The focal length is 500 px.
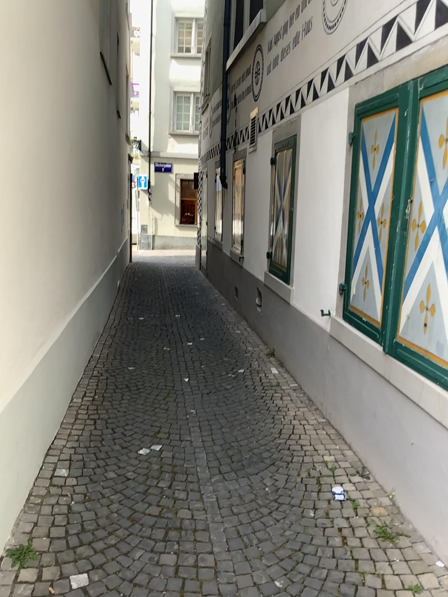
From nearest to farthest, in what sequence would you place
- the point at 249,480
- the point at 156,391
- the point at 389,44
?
the point at 389,44 → the point at 249,480 → the point at 156,391

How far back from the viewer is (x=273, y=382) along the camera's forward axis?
494cm

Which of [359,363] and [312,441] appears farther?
[312,441]

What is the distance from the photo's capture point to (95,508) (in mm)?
2760

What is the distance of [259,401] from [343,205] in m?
1.91

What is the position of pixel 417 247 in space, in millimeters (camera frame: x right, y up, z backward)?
(1033, 238, -2633)

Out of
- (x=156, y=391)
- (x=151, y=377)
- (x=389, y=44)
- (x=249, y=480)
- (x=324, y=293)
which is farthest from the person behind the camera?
(x=151, y=377)

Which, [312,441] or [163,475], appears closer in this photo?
[163,475]

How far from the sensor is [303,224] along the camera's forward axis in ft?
15.3

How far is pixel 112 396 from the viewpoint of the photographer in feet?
14.6

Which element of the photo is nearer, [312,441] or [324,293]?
[312,441]

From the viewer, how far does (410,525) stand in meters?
2.62

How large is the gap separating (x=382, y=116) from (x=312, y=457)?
2.26 meters

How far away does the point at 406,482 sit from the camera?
268 centimetres

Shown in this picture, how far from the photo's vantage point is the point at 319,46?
4.16m

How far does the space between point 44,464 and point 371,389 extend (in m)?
2.12

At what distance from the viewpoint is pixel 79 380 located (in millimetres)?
4652

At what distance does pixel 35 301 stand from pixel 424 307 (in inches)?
85.8

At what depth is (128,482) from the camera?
3059mm

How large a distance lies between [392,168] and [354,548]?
2062 millimetres

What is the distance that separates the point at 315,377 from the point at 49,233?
2.50 m

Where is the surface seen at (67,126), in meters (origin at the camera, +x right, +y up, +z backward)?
(-1.21, 1.29, -3.85)

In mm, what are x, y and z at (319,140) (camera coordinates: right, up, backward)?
(804, 1266, -4129)
